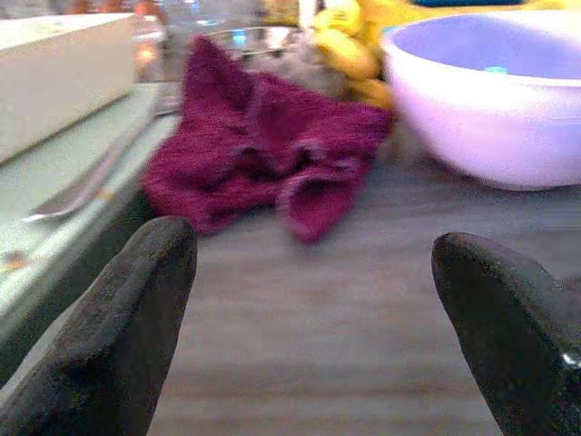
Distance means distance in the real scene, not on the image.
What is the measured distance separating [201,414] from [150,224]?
0.05m

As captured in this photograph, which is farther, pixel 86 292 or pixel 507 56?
pixel 507 56

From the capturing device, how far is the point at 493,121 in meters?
0.14

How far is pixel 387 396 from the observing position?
93 millimetres

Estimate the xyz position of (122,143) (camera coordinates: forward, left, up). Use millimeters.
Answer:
(174, 82, 35)

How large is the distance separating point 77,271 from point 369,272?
9.8 centimetres

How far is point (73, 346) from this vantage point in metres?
0.05

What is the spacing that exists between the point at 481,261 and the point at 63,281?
11.9 centimetres

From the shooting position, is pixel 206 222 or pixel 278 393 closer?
pixel 278 393

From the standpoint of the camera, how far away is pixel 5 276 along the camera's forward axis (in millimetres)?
109

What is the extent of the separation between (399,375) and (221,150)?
11.4cm

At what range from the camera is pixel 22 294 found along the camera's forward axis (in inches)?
4.06

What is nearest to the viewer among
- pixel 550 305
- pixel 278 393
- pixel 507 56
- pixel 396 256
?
pixel 550 305

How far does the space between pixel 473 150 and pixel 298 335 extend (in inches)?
4.26

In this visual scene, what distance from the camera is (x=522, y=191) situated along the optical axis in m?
0.16

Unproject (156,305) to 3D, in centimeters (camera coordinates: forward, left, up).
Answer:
(7.0, 2.6, -1.7)

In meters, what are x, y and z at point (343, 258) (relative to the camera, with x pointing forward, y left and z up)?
(0.134, -0.018, -0.015)

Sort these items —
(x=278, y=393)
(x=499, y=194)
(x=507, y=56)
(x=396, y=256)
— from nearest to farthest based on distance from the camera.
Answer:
(x=278, y=393) → (x=396, y=256) → (x=499, y=194) → (x=507, y=56)

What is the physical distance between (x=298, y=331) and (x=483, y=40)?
19.4cm

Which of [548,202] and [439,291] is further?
[548,202]

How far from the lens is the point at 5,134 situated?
0.18 m

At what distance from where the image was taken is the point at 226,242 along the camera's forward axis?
0.474 ft

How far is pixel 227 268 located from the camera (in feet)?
0.44
